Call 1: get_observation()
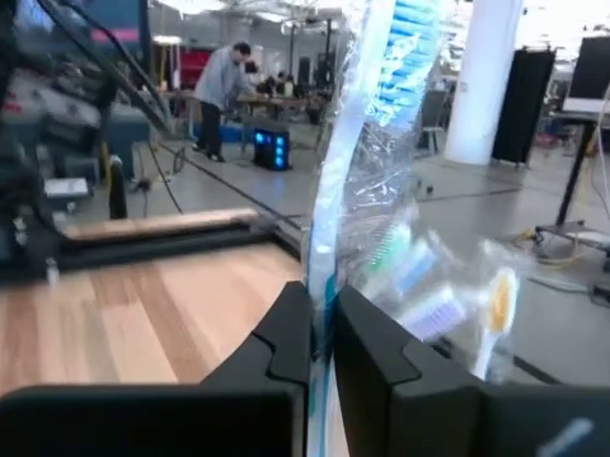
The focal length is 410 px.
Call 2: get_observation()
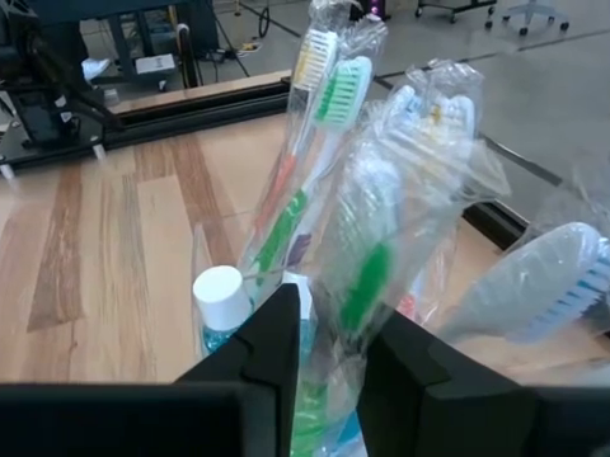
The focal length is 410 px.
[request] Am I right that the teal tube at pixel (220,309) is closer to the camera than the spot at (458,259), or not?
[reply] Yes.
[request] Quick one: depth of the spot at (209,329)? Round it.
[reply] 0.2 m.
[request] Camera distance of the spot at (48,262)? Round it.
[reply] 0.3 m.
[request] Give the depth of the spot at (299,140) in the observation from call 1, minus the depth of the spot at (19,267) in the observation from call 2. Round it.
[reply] 5.2 m.
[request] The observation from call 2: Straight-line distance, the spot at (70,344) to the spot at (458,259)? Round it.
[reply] 0.3 m.
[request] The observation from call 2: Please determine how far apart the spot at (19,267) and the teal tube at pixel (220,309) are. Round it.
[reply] 0.3 m.
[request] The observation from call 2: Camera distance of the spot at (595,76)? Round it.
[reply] 3.0 m.
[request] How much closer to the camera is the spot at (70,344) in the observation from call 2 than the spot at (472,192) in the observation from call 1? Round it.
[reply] 4.6 m.
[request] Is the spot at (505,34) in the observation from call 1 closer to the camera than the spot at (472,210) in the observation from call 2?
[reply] No.
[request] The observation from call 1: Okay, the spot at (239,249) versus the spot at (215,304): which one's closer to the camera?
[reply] The spot at (215,304).
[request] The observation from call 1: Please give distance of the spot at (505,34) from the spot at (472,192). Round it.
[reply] 2.2 m.
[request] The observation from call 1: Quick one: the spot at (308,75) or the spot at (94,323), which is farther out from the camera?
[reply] The spot at (308,75).
